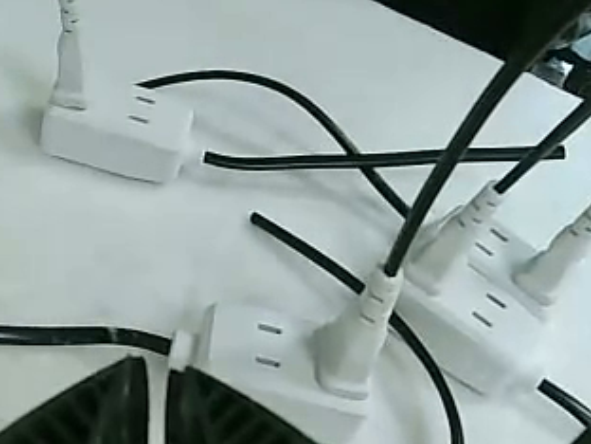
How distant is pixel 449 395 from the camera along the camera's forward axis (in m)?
0.258

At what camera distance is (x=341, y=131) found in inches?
13.16

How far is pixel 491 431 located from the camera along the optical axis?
0.265 m

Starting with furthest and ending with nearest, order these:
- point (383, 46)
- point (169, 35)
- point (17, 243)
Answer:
point (383, 46) > point (169, 35) > point (17, 243)

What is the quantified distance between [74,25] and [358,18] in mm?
183

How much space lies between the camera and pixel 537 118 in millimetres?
407

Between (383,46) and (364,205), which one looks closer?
(364,205)

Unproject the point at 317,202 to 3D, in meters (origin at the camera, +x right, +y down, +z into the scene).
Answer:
(0.008, -0.007, 0.310)

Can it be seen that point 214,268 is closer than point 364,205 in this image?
Yes

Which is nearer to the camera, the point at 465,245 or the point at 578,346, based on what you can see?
the point at 465,245

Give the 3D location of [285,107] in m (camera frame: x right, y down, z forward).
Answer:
(-0.004, -0.046, 0.345)

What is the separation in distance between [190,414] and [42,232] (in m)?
0.152

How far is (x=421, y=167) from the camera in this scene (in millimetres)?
348

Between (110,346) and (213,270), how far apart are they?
0.047m

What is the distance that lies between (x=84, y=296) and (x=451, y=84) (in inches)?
8.77

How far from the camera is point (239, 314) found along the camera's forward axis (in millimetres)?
239

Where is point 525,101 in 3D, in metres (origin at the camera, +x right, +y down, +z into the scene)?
(0.106, -0.056, 0.415)

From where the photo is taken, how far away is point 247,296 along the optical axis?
0.266 m

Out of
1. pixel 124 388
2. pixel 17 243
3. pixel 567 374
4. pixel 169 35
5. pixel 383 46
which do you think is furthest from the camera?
pixel 383 46

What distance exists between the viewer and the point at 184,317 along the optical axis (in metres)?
0.251

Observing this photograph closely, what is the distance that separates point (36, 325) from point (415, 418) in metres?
0.114

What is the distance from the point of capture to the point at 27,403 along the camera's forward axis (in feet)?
0.695
